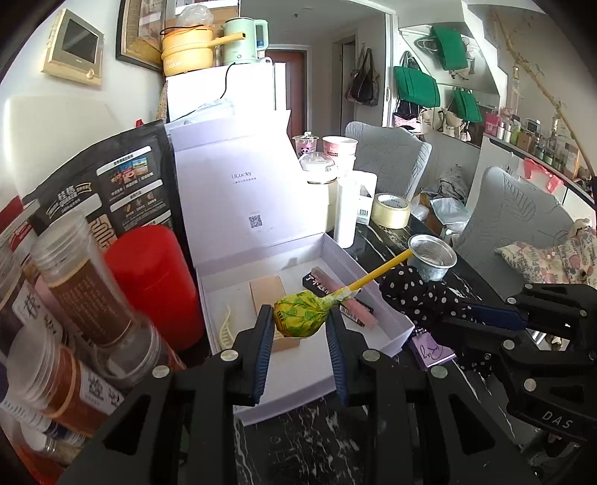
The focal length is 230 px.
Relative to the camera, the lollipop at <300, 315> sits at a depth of 4.3 inches.
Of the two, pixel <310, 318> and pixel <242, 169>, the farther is pixel <242, 169>.
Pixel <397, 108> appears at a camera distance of 60.8 inches.
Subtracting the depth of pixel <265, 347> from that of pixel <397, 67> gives 46.1 inches.
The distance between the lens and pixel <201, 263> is 12.6 inches.
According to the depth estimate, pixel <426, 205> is 69.4 inches from the camera.
